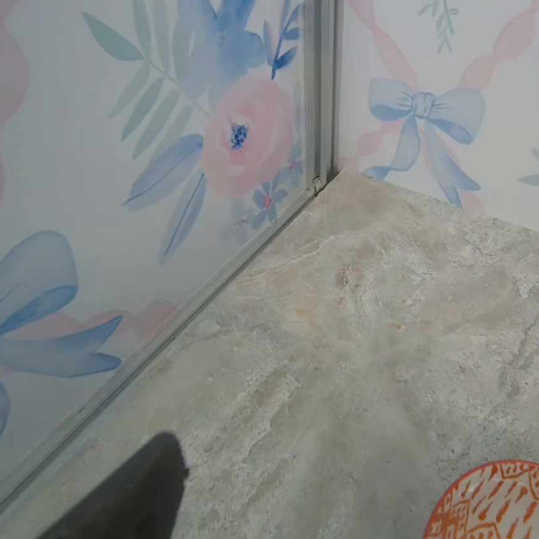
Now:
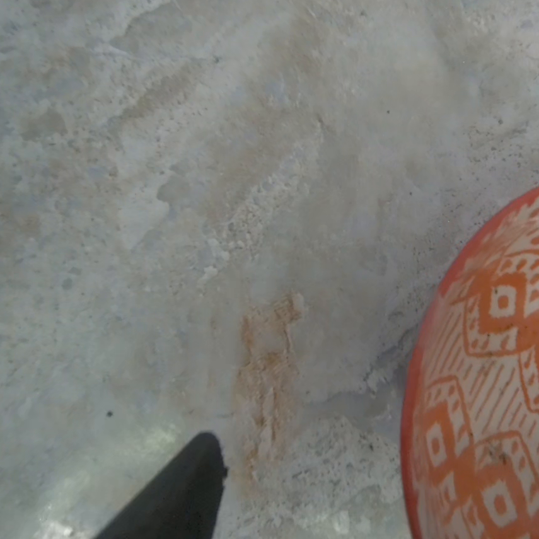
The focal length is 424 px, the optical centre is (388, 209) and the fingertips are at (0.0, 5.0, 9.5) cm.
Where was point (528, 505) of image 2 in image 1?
out of view
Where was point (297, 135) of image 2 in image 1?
[340, 489]
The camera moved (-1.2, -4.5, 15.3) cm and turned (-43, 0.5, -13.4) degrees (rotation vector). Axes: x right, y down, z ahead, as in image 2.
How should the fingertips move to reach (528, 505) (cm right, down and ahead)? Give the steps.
In image 1: out of view, so can't triangulate
Depth ~ 13.6 cm
Right of the camera ~ 4.5 cm
Down from the camera ~ 8.9 cm
Offset = (right, down, depth) - fingertips = (4.5, 8.9, 13.6) - (0.0, 5.0, 9.5) = (4.5, 3.9, 4.1) cm
Would the fingertips close on that exact spot? no
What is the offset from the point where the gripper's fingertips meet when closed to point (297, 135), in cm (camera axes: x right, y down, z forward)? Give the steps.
In image 1: (340, 489)
Lens distortion: small, but non-square pixels can throw off triangulation
Depth ~ 14.8 cm
Right of the camera ~ -3.2 cm
Down from the camera ~ -2.4 cm
Offset = (right, down, depth) - fingertips = (-3.2, -2.4, 14.8) - (0.0, 5.0, 9.5) = (-3.2, -7.4, 5.3) cm
Would the fingertips close on that exact spot? no
